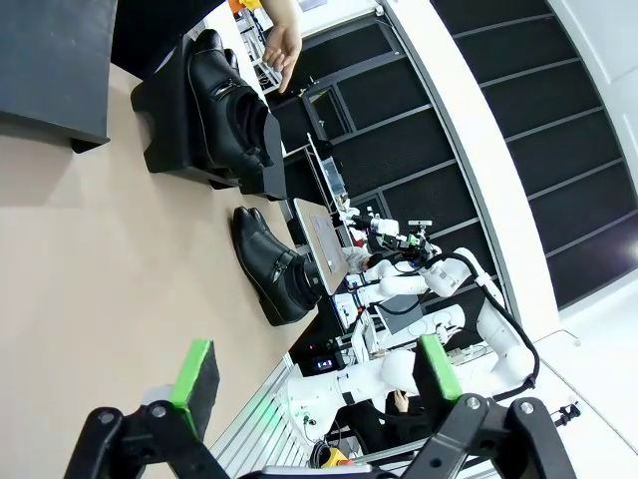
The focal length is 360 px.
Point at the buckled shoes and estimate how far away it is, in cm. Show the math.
Pixel: (268, 268)
Edge pixels: (246, 210), (300, 318)
Apparent size = √((300 - 246)² + (318 - 210)²) = 121 px
Actual size ≈ 25.7 cm
Depth = focal length × actual size / apparent size = 360 × 25.7 / 121 = 76.5 cm
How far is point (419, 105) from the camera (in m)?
4.75
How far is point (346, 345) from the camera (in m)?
2.27
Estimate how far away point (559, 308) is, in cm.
398.4
